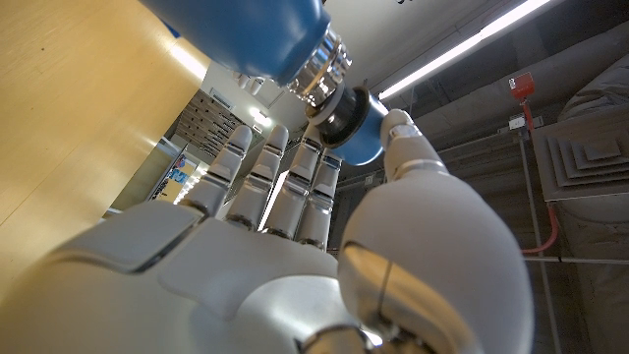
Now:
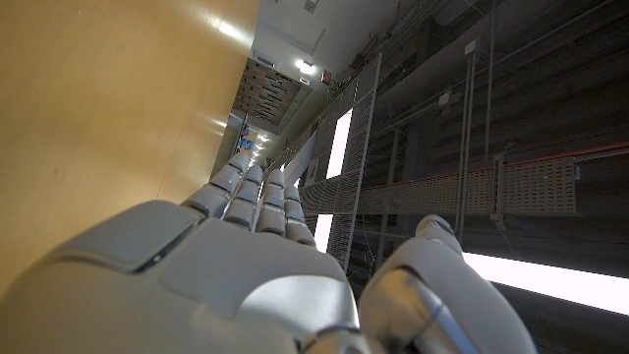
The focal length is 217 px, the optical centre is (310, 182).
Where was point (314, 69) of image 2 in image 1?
[269, 121]
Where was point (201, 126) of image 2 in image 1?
[83, 176]
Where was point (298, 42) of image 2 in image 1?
[257, 94]
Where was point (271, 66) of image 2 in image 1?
[227, 107]
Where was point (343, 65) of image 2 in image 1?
[295, 126]
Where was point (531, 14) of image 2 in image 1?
[431, 134]
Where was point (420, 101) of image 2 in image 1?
[352, 176]
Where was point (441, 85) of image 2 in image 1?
[369, 167]
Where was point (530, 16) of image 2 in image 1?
[430, 135]
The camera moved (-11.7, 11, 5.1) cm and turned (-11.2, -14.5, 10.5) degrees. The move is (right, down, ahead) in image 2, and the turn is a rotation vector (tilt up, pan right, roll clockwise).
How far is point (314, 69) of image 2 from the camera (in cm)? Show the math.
Same point in image 1: (269, 121)
Lens distortion: small, but non-square pixels can throw off triangulation
Depth by eye ~ 483.0 cm
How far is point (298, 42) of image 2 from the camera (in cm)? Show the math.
Same point in image 1: (257, 94)
Lens distortion: small, but non-square pixels can throw off triangulation
Depth by eye ~ 434.7 cm
